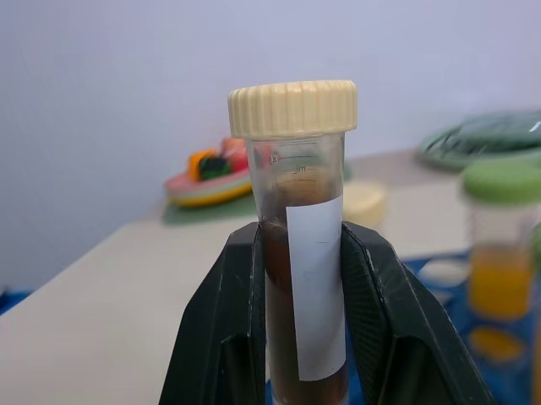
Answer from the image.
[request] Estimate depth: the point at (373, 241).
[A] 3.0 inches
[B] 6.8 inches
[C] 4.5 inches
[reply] [A] 3.0 inches
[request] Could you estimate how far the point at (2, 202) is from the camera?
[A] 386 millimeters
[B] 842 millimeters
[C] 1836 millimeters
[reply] [B] 842 millimeters
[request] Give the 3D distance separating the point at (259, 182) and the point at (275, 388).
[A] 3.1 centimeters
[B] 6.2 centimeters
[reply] [B] 6.2 centimeters
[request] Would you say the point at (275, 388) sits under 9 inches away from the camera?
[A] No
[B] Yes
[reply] [B] Yes
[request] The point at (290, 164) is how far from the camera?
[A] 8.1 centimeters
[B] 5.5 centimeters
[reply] [A] 8.1 centimeters
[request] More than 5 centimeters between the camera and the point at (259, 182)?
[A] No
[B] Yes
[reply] [B] Yes
